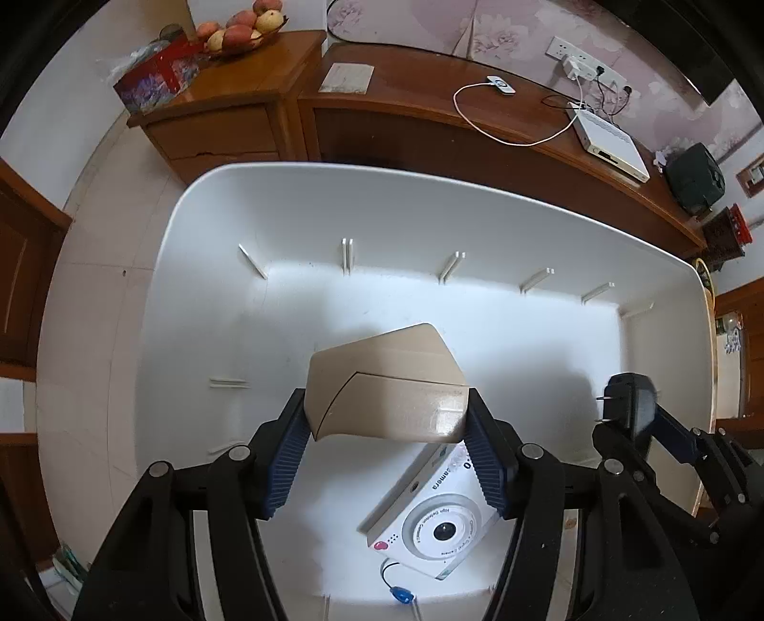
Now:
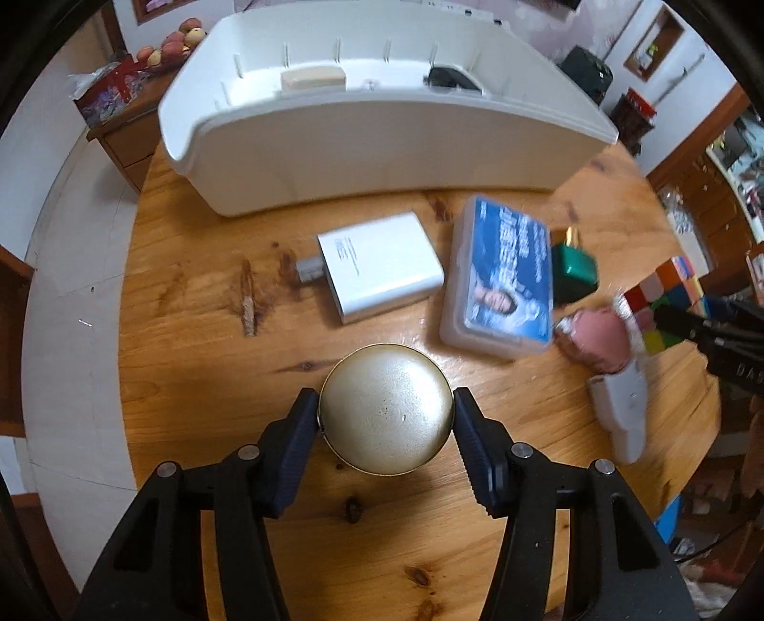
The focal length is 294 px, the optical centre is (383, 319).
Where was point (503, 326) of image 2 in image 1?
out of view
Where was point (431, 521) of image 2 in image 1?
out of view
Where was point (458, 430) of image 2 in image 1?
on the gripper
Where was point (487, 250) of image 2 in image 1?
out of view
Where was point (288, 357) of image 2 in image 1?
out of view
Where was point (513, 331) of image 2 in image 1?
out of view
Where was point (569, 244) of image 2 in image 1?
out of view
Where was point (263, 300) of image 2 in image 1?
out of view
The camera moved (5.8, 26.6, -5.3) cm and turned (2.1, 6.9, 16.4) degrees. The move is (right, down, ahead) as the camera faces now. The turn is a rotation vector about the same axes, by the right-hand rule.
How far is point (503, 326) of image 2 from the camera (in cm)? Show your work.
Same point in image 1: out of view, so can't triangulate
Estimated depth: about 13.3 cm
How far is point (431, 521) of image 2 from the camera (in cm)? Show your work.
Same point in image 1: out of view, so can't triangulate
Estimated depth: about 13.2 cm
